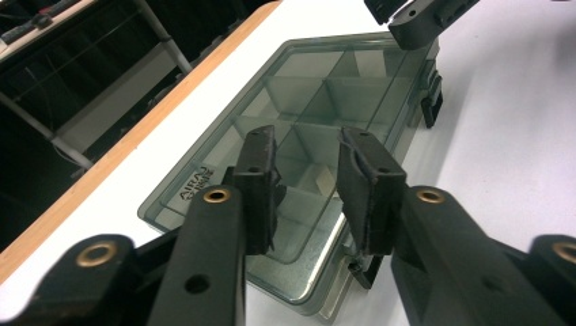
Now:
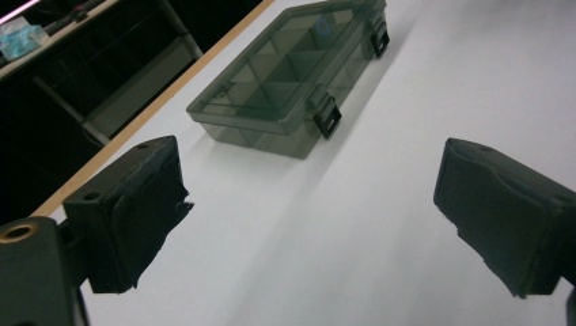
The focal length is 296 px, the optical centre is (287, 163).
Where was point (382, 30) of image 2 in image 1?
[437, 90]
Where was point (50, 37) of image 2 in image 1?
[8, 45]
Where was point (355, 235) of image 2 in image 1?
out of view
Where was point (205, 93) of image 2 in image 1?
[170, 180]
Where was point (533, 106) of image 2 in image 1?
out of view
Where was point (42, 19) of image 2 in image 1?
[3, 23]
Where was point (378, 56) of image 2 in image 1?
[429, 127]
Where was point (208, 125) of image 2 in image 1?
hidden
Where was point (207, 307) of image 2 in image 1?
out of view
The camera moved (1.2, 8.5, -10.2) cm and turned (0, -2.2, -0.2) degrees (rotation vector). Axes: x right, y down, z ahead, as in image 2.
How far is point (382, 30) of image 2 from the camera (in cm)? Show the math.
In image 1: (437, 90)
Lens distortion: small
Corrected for the turn = (437, 90) rotated by (0, 2.2, 0.2) degrees = (452, 89)
Parallax in x = 452 - 382 = 70 px
Pixels from centre = 452 - 287 = 165 px
Depth = (focal length · move right - pixels from centre · move ahead) / parallax = (296 · 1.2 - 165 · (-10.2)) / 70 = (355.2 - (-1683)) / 70 = 2038.2 / 70 = 29.1 cm
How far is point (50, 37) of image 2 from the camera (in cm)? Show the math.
In image 1: (8, 45)
Lens distortion: small
Corrected for the turn = (8, 45) rotated by (0, 2.2, 0.2) degrees = (29, 48)
Parallax in x = 29 - 50 = -21 px
Pixels from centre = 29 - 287 = -258 px
Depth = (focal length · move right - pixels from centre · move ahead) / parallax = (296 · 1.2 - (-258) · (-10.2)) / (-21) = (355.2 - 2631.6) / (-21) = -2276.4 / (-21) = 108.4 cm
